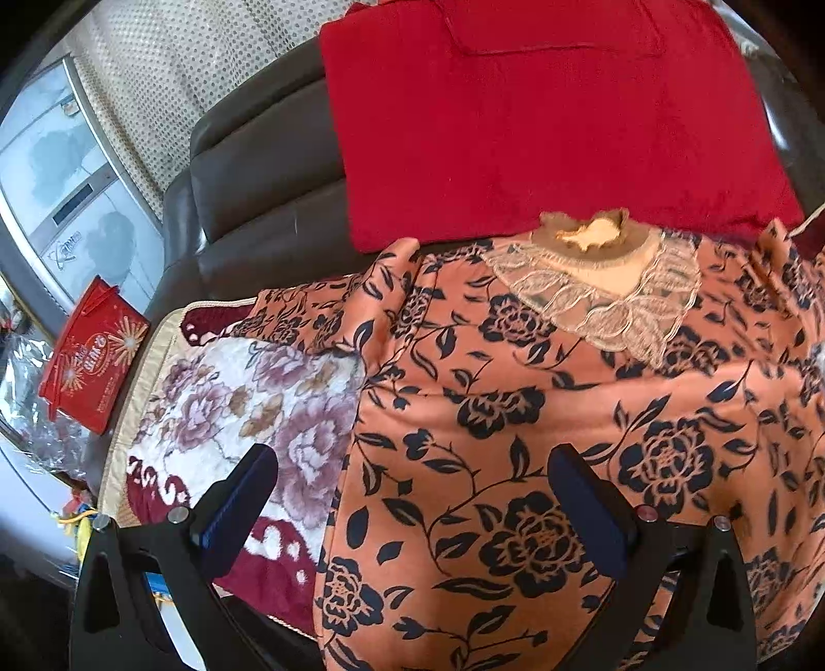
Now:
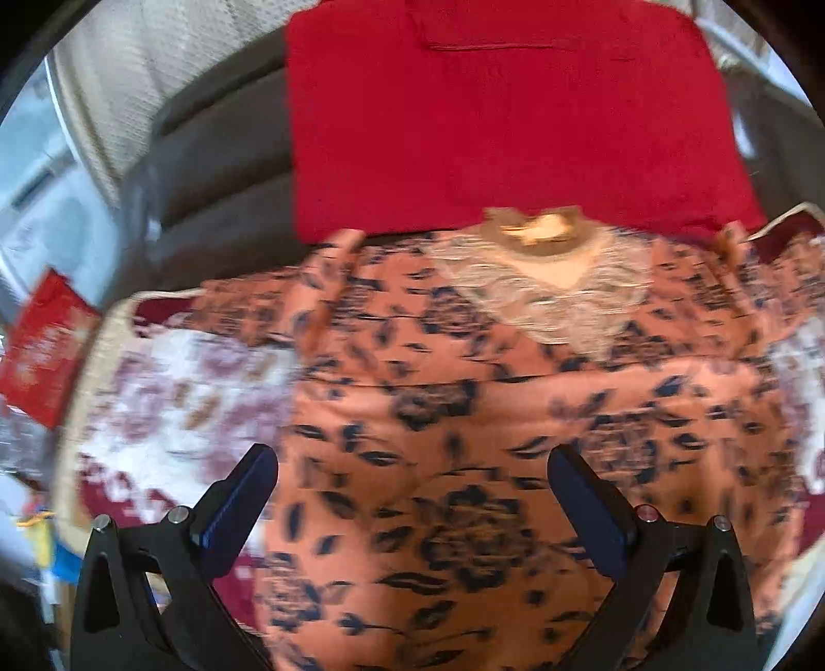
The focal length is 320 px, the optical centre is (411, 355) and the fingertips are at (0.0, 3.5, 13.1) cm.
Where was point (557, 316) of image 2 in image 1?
[613, 322]
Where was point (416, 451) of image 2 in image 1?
[480, 459]
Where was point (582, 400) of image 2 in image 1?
[640, 407]
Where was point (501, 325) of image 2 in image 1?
[560, 332]
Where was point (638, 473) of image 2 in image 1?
[690, 479]
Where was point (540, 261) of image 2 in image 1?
[594, 267]
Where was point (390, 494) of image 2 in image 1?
[453, 501]
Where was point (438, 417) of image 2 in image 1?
[501, 425]
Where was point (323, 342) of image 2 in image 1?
[387, 351]
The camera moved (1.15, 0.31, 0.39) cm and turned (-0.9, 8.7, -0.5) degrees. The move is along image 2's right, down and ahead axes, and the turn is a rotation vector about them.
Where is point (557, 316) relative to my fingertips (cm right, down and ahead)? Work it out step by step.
Same point in image 1: (613, 322)
Lens distortion: too large to triangulate
Depth by eye ≈ 26.0 cm
Right of the camera ≈ 12.9 cm
Down from the camera ≈ -3.5 cm
Offset = (right, down, depth) − fingertips = (12.9, -3.5, 26.0) − (0.0, 3.5, 13.1) = (12.9, -7.0, 12.9) cm
Is that point where the fingertips would close? no
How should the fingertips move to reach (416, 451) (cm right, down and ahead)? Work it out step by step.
Same point in image 1: (480, 459)
Lens distortion: too large to triangulate
Depth by eye ≈ 21.5 cm
Right of the camera ≈ 0.4 cm
Down from the camera ≈ 6.7 cm
Offset = (right, down, depth) − fingertips = (0.4, 6.7, 21.5) − (0.0, 3.5, 13.1) = (0.4, 3.2, 8.4) cm
Is that point where the fingertips would close? no
